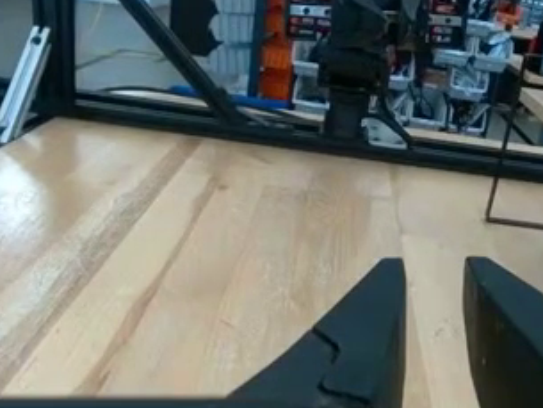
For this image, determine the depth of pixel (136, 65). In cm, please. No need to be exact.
It's 453 cm away.

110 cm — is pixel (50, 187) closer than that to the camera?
Yes.

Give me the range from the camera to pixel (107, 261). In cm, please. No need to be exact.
That's 47 cm.

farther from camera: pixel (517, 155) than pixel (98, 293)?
Yes.

